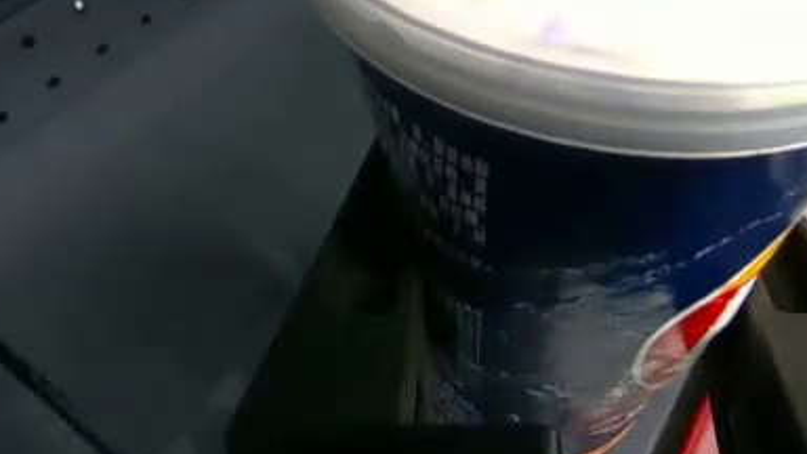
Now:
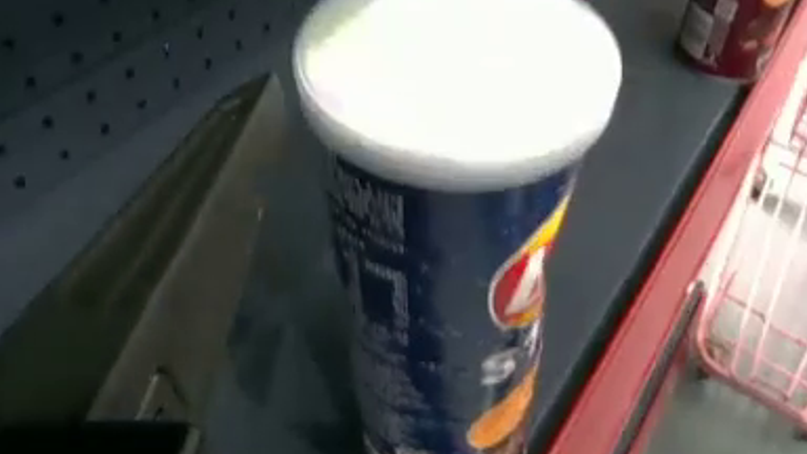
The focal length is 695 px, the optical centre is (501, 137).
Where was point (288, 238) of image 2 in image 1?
[335, 186]
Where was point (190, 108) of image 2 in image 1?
[204, 23]
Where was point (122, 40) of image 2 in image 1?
out of view
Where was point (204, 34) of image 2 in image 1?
out of view
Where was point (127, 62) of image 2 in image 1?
out of view
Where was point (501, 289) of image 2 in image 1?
moved
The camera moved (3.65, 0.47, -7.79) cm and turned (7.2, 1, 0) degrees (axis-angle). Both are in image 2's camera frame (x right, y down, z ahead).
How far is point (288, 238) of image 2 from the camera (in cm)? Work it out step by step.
In image 1: (335, 186)
Lens distortion: small
Without the rotation = (335, 186) rotated by (-7.2, -1, 0) degrees = (319, 275)
Disparity in y = 275 - 238 = 37 px
Pixels from centre = 275 - 137 = 138 px
Depth = (focal length * move down - pixels from centre * move ahead) / disparity = (695 * 0.47 - 138 * (-7.79)) / 37 = (326.65 - (-1075.02)) / 37 = 1401.67 / 37 = 37.9 cm
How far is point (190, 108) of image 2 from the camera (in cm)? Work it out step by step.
In image 1: (204, 23)
Lens distortion: small
Without the rotation = (204, 23) rotated by (-7.2, -1, 0) degrees = (193, 111)
Disparity in x = 193 - 190 = 3 px, too small to triangulate
Estimated depth ~ 44.1 cm
